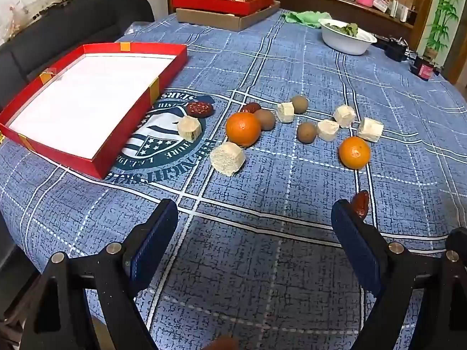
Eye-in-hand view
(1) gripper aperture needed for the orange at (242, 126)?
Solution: About 34 millimeters
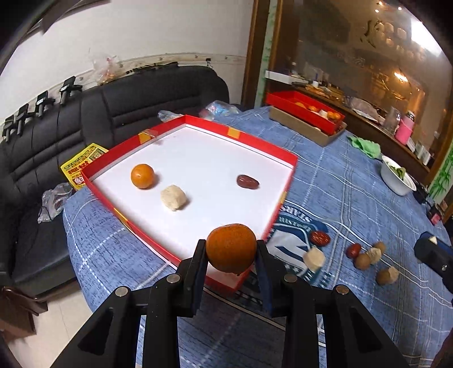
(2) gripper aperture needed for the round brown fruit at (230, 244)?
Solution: About 32 millimeters
